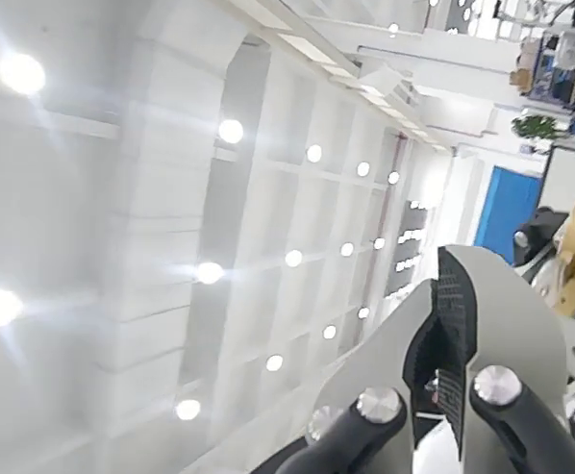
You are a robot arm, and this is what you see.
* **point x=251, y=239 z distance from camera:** 5.08 m
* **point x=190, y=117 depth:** 4.15 m
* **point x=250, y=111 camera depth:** 4.77 m
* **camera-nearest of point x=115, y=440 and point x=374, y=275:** point x=115, y=440
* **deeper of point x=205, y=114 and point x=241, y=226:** point x=241, y=226
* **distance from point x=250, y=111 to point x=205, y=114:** 0.65 m
